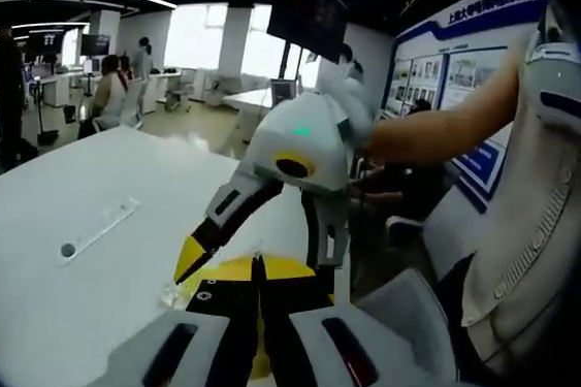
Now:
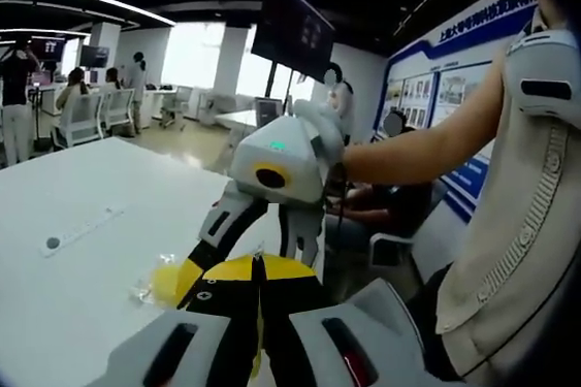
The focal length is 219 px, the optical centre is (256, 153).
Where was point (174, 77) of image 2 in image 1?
[178, 60]
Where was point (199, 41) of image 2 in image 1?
[202, 23]
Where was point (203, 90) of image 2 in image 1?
[208, 71]
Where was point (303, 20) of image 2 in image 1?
[318, 1]
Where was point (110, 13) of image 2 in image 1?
[109, 1]
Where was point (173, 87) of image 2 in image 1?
[177, 69]
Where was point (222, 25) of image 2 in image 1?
[224, 5]
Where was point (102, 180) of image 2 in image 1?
[113, 173]
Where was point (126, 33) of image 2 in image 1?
[126, 19]
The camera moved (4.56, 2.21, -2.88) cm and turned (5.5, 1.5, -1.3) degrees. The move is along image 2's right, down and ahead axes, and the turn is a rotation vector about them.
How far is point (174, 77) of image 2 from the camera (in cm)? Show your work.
Same point in image 1: (178, 60)
Lens distortion: too large to triangulate
Depth by eye ≈ 517.7 cm
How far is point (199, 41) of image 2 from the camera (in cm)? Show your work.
Same point in image 1: (202, 23)
Lens distortion: too large to triangulate
Depth by eye ≈ 488.5 cm
